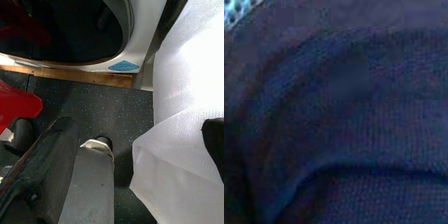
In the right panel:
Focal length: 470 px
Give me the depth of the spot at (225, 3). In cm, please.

47.6 centimetres

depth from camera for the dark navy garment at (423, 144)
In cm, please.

7.1 centimetres

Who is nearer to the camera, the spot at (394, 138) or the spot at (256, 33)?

the spot at (394, 138)

